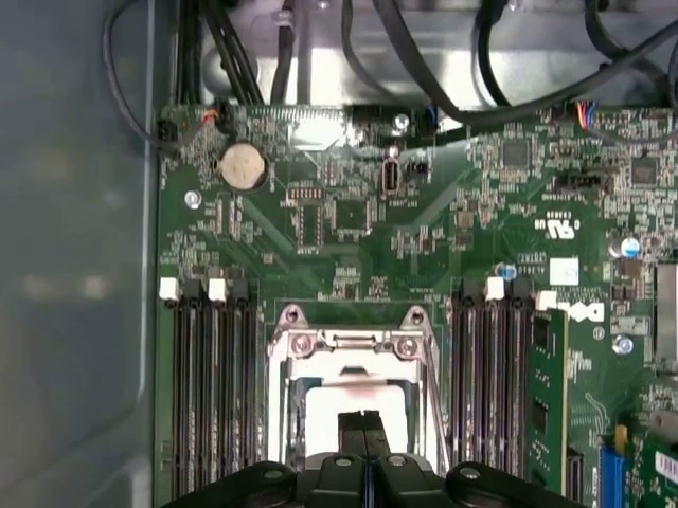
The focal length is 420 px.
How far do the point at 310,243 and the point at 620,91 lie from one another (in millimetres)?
166

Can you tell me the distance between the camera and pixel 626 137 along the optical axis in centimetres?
18.9

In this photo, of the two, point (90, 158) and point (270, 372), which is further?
point (270, 372)

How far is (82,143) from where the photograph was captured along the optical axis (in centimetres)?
14.1

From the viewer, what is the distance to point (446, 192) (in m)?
0.190

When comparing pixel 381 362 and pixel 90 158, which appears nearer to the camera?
pixel 90 158

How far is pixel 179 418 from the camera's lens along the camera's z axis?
189 mm

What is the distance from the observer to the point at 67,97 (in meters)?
0.133

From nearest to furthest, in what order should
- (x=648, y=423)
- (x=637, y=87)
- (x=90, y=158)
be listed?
(x=90, y=158), (x=648, y=423), (x=637, y=87)

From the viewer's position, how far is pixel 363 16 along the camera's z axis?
205mm

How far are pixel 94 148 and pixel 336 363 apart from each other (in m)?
0.125

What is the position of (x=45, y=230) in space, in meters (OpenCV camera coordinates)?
(-0.087, -0.008, 0.124)

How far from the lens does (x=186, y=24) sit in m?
0.208

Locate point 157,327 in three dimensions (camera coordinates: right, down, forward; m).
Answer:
(-0.081, 0.031, 0.190)

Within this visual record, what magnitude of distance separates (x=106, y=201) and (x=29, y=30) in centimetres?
5.8

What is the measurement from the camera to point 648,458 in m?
0.163

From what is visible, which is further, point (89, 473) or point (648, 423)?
point (648, 423)

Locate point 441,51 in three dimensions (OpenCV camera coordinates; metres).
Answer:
(0.051, -0.101, 0.204)

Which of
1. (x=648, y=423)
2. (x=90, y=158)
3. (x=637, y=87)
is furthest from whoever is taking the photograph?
(x=637, y=87)

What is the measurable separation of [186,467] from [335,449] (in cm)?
6.9

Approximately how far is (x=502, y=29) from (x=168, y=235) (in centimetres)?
18.8

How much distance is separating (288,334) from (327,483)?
0.095 metres

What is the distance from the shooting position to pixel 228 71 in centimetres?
20.2
